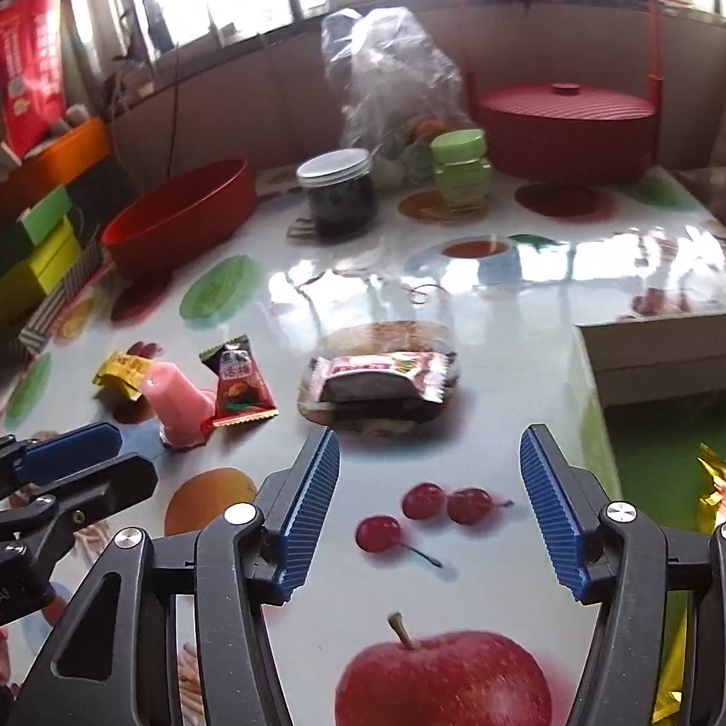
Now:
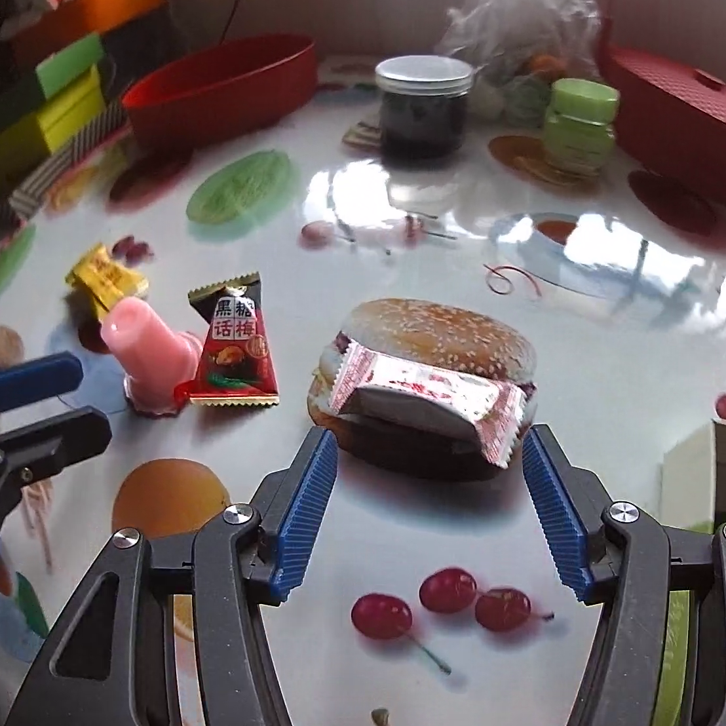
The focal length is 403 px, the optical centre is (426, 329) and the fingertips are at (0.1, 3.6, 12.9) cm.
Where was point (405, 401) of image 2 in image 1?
[361, 380]
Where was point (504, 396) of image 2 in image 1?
[429, 358]
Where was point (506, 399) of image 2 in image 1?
[430, 360]
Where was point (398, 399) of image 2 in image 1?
[355, 380]
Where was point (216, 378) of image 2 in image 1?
[230, 406]
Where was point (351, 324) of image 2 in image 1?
[318, 351]
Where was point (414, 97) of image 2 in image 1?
[330, 187]
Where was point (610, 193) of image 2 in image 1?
[498, 210]
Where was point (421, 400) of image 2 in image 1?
[370, 374]
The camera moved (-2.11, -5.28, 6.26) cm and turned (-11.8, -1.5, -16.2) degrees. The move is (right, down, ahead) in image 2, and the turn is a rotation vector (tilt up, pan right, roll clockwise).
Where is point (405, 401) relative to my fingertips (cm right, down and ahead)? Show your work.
In image 1: (361, 380)
Lens distortion: small
With the camera's turn undone = (361, 380) rotated by (11.8, 1.5, 16.2) degrees = (372, 279)
Shift in y = 279 − 401 = -122 px
Pixels from centre = 279 − 329 = -50 px
Depth = (focal length × move down − pixels from centre × move ahead) / shift = (403 × (-5.28) − (-50) × 6.26) / (-122) = (-2127.84 − (-313)) / (-122) = -1814.84 / (-122) = 14.9 cm
Right of the camera = (x − centre x) × depth / focal length = (405 − 426) × 14.9 / 403 = -0.8 cm
Down from the camera = (y − centre y) × depth / focal length = (401 − 329) × 14.9 / 403 = 2.7 cm
Offset = (right, down, depth) − fingertips = (-0.8, 2.7, 14.9) − (0.1, 3.6, 12.9) = (-0.9, -0.9, 2.0) cm
Would closing now pinch that exact spot? no
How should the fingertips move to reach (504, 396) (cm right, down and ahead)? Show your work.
In image 1: (429, 358)
Lens distortion: small
With the camera's turn undone = (429, 358) rotated by (11.8, 1.5, 16.2) degrees = (443, 277)
Shift in y = 277 − 396 = -119 px
Pixels from centre = 277 − 329 = -52 px
Depth = (focal length × move down − pixels from centre × move ahead) / shift = (403 × (-5.28) − (-52) × 6.26) / (-119) = (-2127.84 − (-325.52)) / (-119) = -1802.32 / (-119) = 15.1 cm
Right of the camera = (x − centre x) × depth / focal length = (504 − 426) × 15.1 / 403 = 2.9 cm
Down from the camera = (y − centre y) × depth / focal length = (396 − 329) × 15.1 / 403 = 2.5 cm
Offset = (right, down, depth) − fingertips = (2.9, 2.5, 15.1) − (0.1, 3.6, 12.9) = (2.8, -1.1, 2.2) cm
Would closing now pinch that exact spot? no
